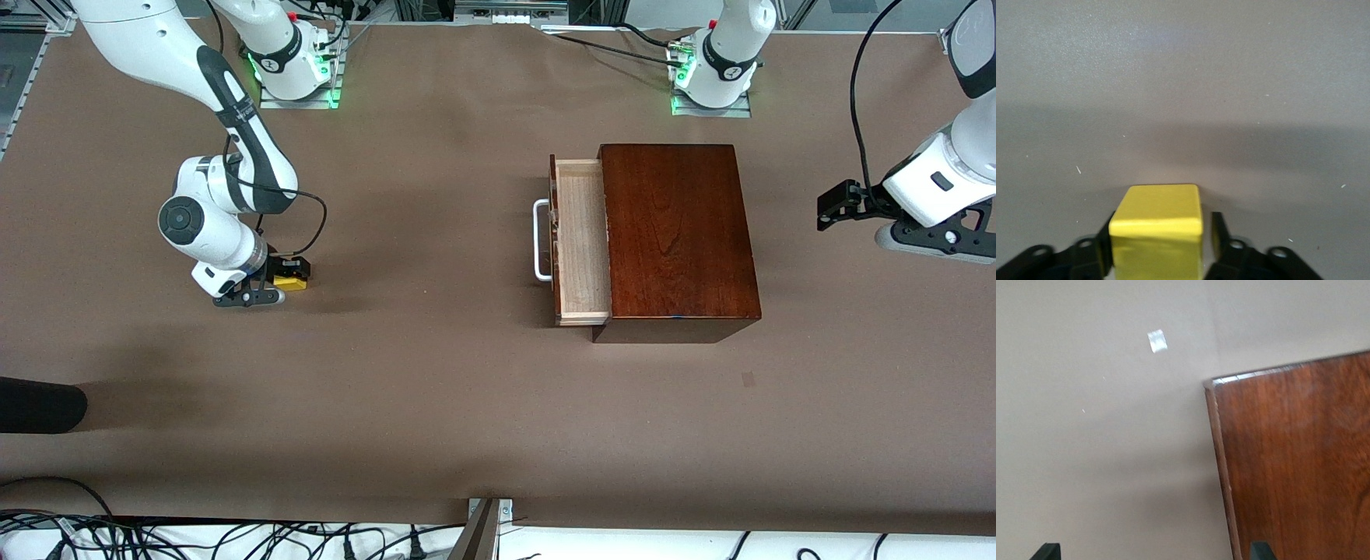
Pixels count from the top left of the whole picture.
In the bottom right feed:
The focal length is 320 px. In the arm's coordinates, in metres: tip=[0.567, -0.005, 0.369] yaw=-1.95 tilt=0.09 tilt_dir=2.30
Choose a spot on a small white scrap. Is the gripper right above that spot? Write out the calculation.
Small white scrap: at (1158, 340)
Spot straight below the gripper: (1179, 431)
Error right in the picture ≈ -0.032 m
Error up in the picture ≈ 0.147 m
Picture right, in the arm's axes = (cos(yaw), sin(yaw)) = (cos(-1.95), sin(-1.95)) = (-0.370, -0.929)
Picture up, in the arm's axes = (-sin(yaw), cos(yaw)) = (0.929, -0.370)
Move = error right * picture right + error up * picture up = -0.032 * (-0.370, -0.929) + 0.147 * (0.929, -0.370) = (0.148, -0.025) m
Goal = tip + move = (0.567, -0.005) + (0.148, -0.025) = (0.715, -0.030) m
Length of the move = sqrt(0.148^2 + (-0.025)^2) = 0.150 m
Lined up (within 0.02 m)? 0.150 >= 0.02, so no
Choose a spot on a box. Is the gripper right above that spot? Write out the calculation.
Box: at (1332, 478)
Spot straight below the gripper: (1179, 431)
Error right in the picture ≈ 0.163 m
Error up in the picture ≈ -0.015 m
Picture right, in the arm's axes = (cos(yaw), sin(yaw)) = (cos(-1.95), sin(-1.95)) = (-0.370, -0.929)
Picture up, in the arm's axes = (-sin(yaw), cos(yaw)) = (0.929, -0.370)
Move = error right * picture right + error up * picture up = 0.163 * (-0.370, -0.929) + (-0.015) * (0.929, -0.370) = (-0.074, -0.146) m
Goal = tip + move = (0.567, -0.005) + (-0.074, -0.146) = (0.493, -0.151) m
Length of the move = sqrt((-0.074)^2 + (-0.146)^2) = 0.164 m
Lined up (within 0.02 m)? 0.164 >= 0.02, so no
